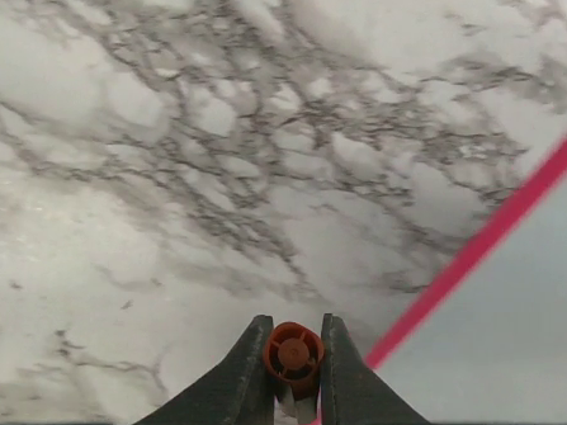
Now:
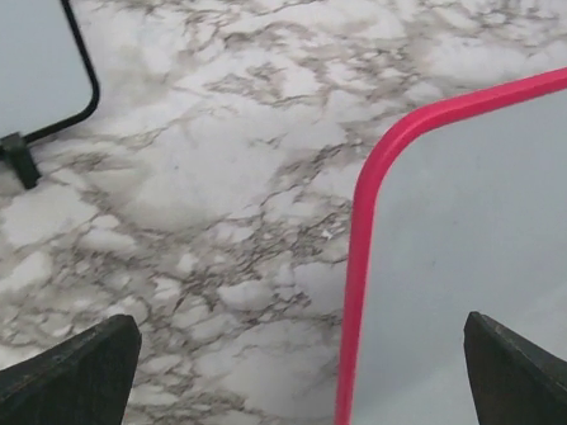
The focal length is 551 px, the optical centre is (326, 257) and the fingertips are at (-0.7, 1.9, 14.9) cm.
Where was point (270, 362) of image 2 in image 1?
[341, 235]
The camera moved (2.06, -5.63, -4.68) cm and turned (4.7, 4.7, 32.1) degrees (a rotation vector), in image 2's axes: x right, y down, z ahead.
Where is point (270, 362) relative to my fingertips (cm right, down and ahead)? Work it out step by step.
Same point in image 1: (341, 235)
Lens distortion: small
Corrected for the turn = (341, 235) rotated by (-4.7, -4.7, -32.1) degrees = (296, 286)
Parallax in y = 286 - 362 = -76 px
Pixels from centre = 286 - 257 = 29 px
Depth = (focal length * move down - pixels from centre * move ahead) / parallax = (551 * (-5.63) - 29 * (-4.68)) / (-76) = (-3102.13 - (-135.72)) / (-76) = -2966.41 / (-76) = 39.0 cm
Right of the camera = (x - centre x) * depth / focal length = (270 - 326) * 39.0 / 551 = -4.0 cm
Down from the camera = (y - centre y) * depth / focal length = (362 - 257) * 39.0 / 551 = 7.4 cm
Offset = (right, down, depth) - fingertips = (-4.0, 7.4, 39.0) - (-0.7, 1.9, 14.9) = (-3.3, 5.5, 24.1) cm
Would closing now pinch that exact spot? no
